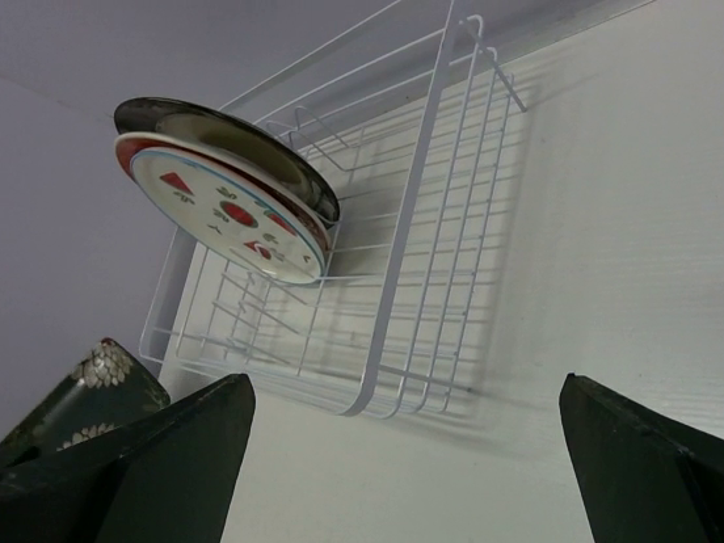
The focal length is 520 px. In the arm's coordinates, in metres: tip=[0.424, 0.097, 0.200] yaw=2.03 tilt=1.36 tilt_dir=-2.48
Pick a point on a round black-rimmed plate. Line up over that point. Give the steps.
Round black-rimmed plate: pixel (179, 118)
Going straight down, the gripper lands at: (653, 460)
Offset right in the image ≈ -0.249 m
Offset up in the image ≈ 0.271 m
Image right, in the arm's axes = (cos(yaw), sin(yaw)) = (cos(2.03), sin(2.03)) = (-0.443, 0.896)
Image up, in the arm's axes = (-sin(yaw), cos(yaw)) = (-0.896, -0.443)
Move = offset right × image right + offset up × image up = -0.249 × (-0.443, 0.896) + 0.271 × (-0.896, -0.443) = (-0.133, -0.343) m
Target = tip + move = (0.424, 0.097) + (-0.133, -0.343) = (0.291, -0.246) m
Distance to move = √((-0.133)² + (-0.343)²) = 0.368 m
Lined up before the move (within 0.02 m)? 0.368 ≥ 0.02, so no
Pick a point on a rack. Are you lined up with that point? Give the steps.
Rack: pixel (379, 340)
Going straight down, the gripper lands at: (653, 460)
Offset right in the image ≈ -0.101 m
Offset up in the image ≈ 0.066 m
Image right, in the arm's axes = (cos(yaw), sin(yaw)) = (cos(2.03), sin(2.03)) = (-0.443, 0.896)
Image up, in the arm's axes = (-sin(yaw), cos(yaw)) = (-0.896, -0.443)
Move = offset right × image right + offset up × image up = -0.101 × (-0.443, 0.896) + 0.066 × (-0.896, -0.443) = (-0.014, -0.120) m
Target = tip + move = (0.424, 0.097) + (-0.014, -0.120) = (0.410, -0.023) m
Distance to move = √((-0.014)² + (-0.120)²) = 0.121 m
Lined up (within 0.02 m)? 0.121 ≥ 0.02, so no
